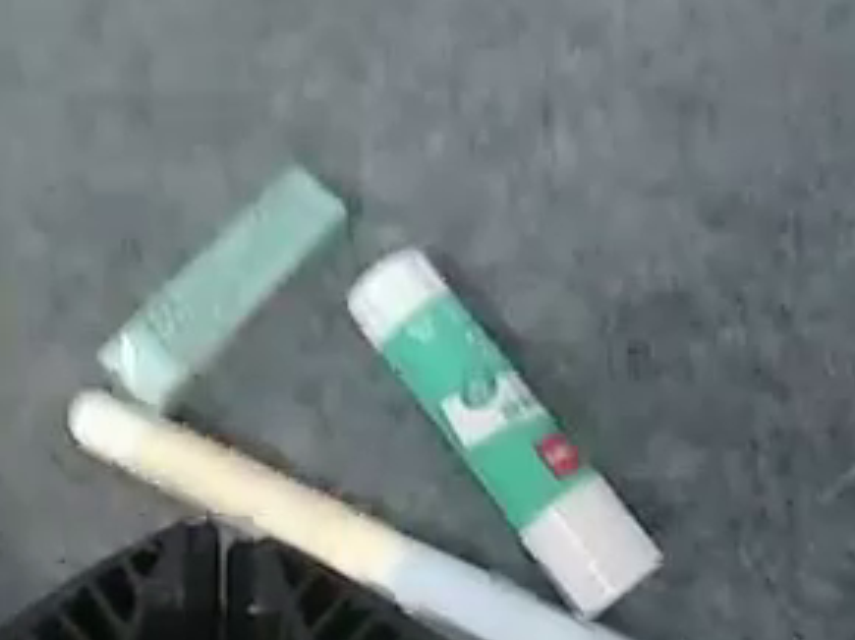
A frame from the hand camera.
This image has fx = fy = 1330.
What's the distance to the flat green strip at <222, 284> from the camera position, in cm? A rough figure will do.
Depth: 30 cm.

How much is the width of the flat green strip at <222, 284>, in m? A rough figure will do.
Roughly 0.02 m.

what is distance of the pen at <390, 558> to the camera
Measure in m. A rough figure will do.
Roughly 0.27 m.

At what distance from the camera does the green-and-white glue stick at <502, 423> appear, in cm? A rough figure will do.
That's 27 cm.

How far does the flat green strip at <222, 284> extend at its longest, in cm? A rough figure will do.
close to 7 cm

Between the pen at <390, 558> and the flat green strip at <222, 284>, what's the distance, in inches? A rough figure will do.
approx 3 in

